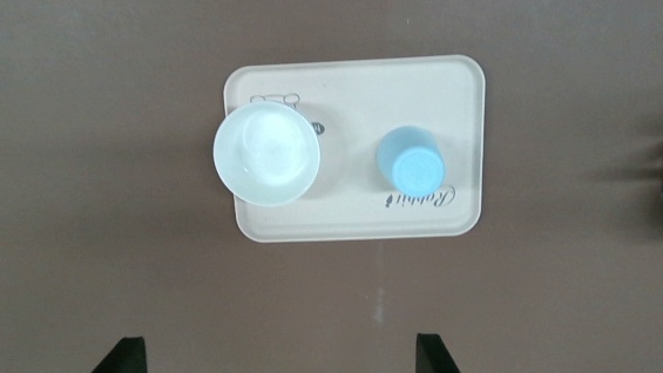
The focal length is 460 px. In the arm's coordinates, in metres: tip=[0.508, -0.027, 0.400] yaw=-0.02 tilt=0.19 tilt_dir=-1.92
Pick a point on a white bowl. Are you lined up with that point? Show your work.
White bowl: pixel (265, 151)
Going straight down, the gripper lands at: (324, 135)
Error right in the picture ≈ -0.070 m
Error up in the picture ≈ -0.016 m
Picture right, in the arm's axes = (cos(yaw), sin(yaw)) = (cos(-0.02), sin(-0.02)) = (1.000, -0.020)
Picture up, in the arm's axes = (-sin(yaw), cos(yaw)) = (0.020, 1.000)
Move = error right × picture right + error up × picture up = -0.070 × (1.000, -0.020) + (-0.016) × (0.020, 1.000) = (-0.070, -0.015) m
New position = tip + move = (0.508, -0.027) + (-0.070, -0.015) = (0.438, -0.042) m
Distance to move = √((-0.070)² + (-0.015)²) = 0.072 m
Lined up (within 0.02 m)? 0.072 ≥ 0.02, so no
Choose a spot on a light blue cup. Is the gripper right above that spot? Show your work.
Light blue cup: pixel (408, 157)
Going straight down, the gripper lands at: (324, 135)
Error right in the picture ≈ 0.090 m
Error up in the picture ≈ -0.007 m
Picture right, in the arm's axes = (cos(yaw), sin(yaw)) = (cos(-0.02), sin(-0.02)) = (1.000, -0.020)
Picture up, in the arm's axes = (-sin(yaw), cos(yaw)) = (0.020, 1.000)
Move = error right × picture right + error up × picture up = 0.090 × (1.000, -0.020) + (-0.007) × (0.020, 1.000) = (0.090, -0.009) m
New position = tip + move = (0.508, -0.027) + (0.090, -0.009) = (0.598, -0.036) m
Distance to move = √(0.090² + (-0.009)²) = 0.090 m
Lined up (within 0.02 m)? 0.090 ≥ 0.02, so no
